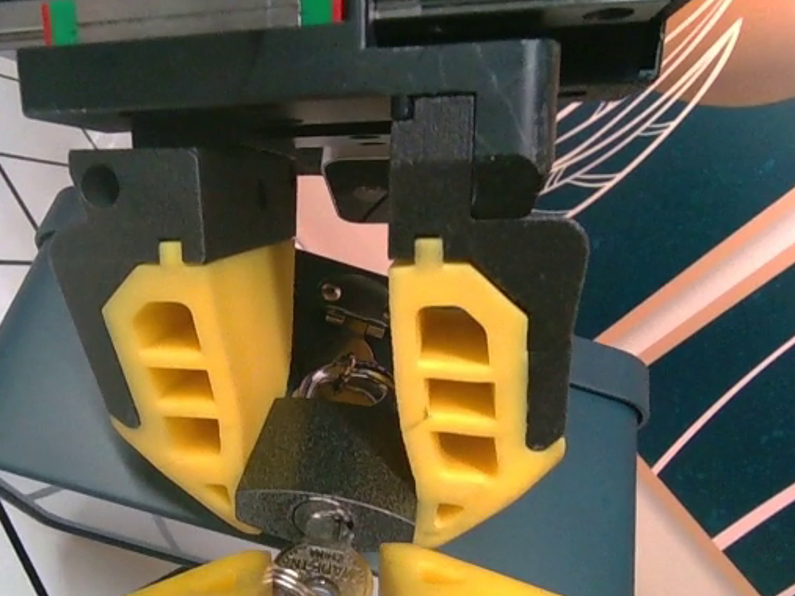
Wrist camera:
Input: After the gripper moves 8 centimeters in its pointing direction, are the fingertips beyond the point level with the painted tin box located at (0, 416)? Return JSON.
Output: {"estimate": true}
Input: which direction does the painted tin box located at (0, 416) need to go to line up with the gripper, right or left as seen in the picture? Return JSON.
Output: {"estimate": "right"}
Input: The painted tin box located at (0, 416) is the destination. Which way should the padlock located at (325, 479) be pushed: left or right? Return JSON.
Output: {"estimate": "left"}
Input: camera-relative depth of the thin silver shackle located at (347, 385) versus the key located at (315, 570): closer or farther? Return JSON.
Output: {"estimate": "farther"}
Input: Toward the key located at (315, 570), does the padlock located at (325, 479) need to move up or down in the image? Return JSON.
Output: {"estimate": "down"}
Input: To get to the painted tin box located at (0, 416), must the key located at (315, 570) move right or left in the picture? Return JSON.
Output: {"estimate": "left"}
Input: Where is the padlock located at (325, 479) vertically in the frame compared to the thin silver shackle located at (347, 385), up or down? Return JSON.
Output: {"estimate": "down"}
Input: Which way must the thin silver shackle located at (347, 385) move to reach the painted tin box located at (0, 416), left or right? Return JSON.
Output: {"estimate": "left"}
